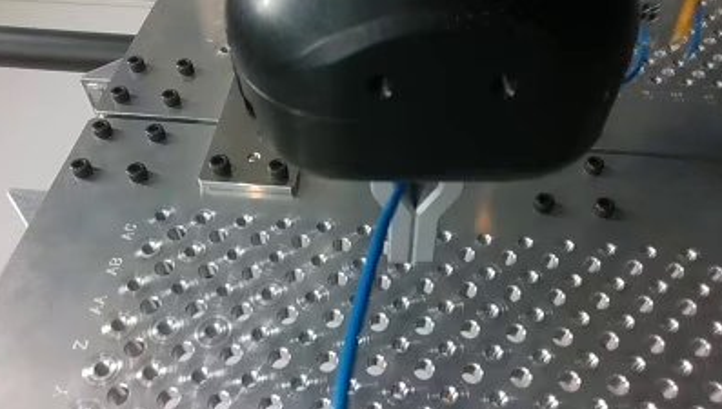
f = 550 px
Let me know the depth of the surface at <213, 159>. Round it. Its depth is about 29 cm.
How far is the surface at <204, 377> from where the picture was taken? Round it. 22 cm or so.
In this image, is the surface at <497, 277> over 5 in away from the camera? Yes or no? Yes
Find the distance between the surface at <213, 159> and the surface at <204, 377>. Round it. 12 cm
